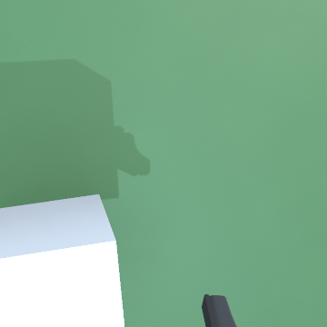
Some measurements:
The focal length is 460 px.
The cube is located 1 centimeter from the end effector's fingertips.
